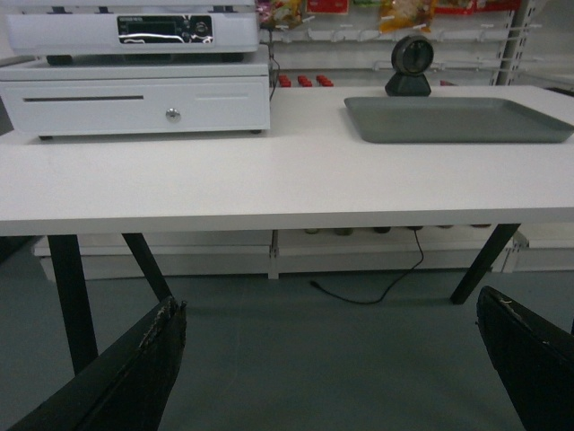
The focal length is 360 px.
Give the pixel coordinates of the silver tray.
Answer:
(456, 118)

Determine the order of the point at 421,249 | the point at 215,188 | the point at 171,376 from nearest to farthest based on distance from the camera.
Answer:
the point at 171,376
the point at 215,188
the point at 421,249

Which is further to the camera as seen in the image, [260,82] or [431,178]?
[260,82]

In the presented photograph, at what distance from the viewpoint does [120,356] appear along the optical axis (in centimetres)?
7.5

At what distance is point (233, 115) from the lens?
0.585 metres

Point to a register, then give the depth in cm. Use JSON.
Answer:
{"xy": [134, 98], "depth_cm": 56.4}

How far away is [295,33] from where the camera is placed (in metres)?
1.375

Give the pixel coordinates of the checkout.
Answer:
[269,179]

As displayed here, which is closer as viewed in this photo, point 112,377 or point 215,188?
point 112,377

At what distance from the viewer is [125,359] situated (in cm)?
7.4

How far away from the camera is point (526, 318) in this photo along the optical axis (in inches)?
3.29

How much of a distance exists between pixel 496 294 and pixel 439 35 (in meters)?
1.584

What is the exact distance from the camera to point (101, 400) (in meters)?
0.065

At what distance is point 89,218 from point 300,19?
1.203 metres

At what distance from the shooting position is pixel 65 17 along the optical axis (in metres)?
0.524

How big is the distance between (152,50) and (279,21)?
932mm

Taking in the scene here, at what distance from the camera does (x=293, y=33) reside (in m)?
1.375

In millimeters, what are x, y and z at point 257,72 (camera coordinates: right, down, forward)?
(-54, -230, 558)

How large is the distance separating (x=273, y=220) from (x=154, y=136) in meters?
0.330

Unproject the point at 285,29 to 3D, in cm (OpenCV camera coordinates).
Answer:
(-2.7, -72.0, 135.4)
